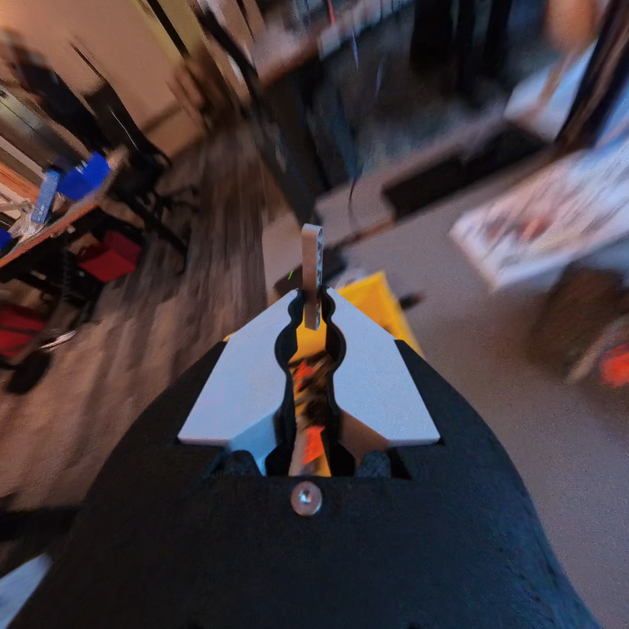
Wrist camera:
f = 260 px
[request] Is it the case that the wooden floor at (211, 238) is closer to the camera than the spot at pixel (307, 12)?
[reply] no
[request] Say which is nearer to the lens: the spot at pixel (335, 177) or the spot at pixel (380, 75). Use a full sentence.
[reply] For the spot at pixel (335, 177) versus the spot at pixel (380, 75), closer to the camera is the spot at pixel (335, 177).
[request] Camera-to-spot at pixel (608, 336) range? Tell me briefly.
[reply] The spot at pixel (608, 336) sits 0.8 feet from the camera.
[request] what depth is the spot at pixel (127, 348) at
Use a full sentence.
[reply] The estimated depth of the spot at pixel (127, 348) from the camera is 6.1 feet.
